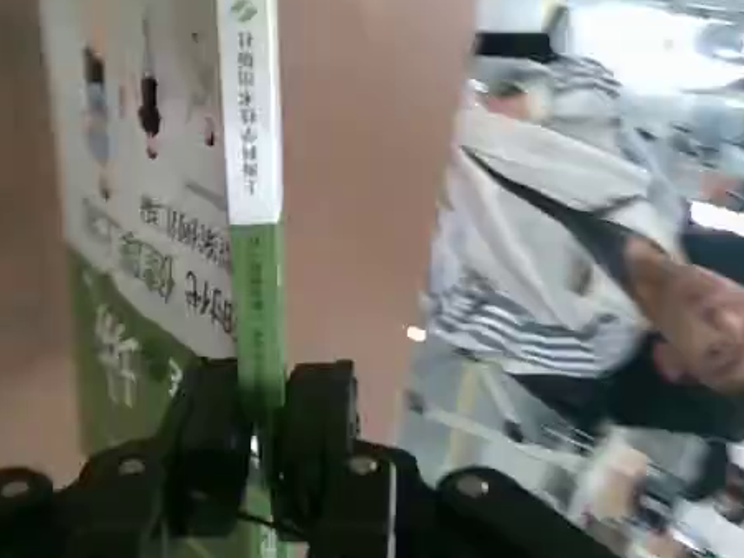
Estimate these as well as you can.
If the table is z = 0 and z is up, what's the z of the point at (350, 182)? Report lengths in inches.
0.0 inches.
